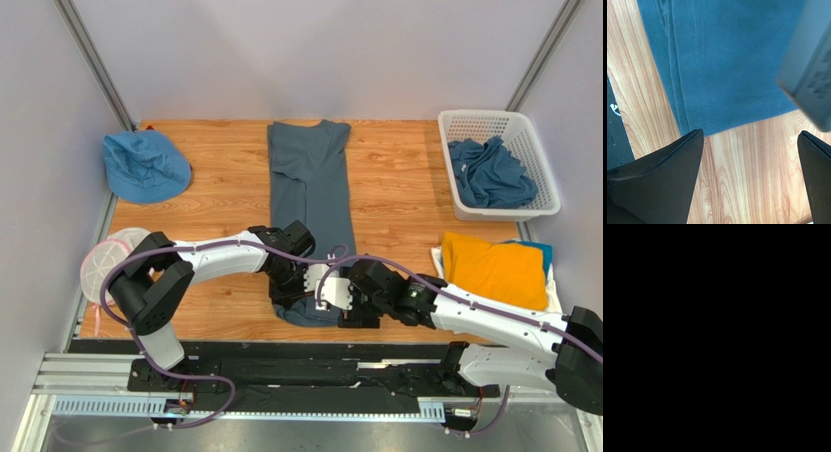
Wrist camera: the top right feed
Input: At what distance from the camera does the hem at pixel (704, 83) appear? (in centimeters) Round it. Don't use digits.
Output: Eighteen centimetres
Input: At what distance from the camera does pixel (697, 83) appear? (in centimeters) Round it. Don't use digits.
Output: Eighteen centimetres
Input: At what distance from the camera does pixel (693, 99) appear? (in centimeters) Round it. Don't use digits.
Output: Eighteen centimetres
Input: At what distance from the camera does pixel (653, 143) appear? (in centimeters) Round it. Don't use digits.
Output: Nineteen centimetres
